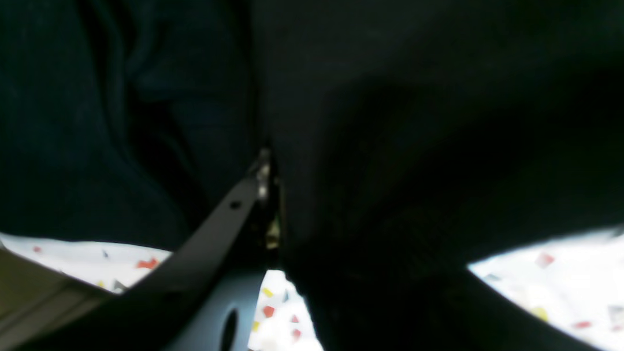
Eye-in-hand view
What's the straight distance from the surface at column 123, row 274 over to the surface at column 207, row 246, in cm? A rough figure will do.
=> About 21 cm.
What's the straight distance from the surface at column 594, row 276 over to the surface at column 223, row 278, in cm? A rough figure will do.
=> About 18 cm.
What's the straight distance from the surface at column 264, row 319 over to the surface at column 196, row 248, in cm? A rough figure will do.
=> About 17 cm.
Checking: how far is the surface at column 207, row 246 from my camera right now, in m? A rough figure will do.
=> About 0.07 m.
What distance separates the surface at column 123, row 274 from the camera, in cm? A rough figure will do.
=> About 24 cm.
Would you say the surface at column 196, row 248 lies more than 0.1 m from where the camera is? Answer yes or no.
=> No.
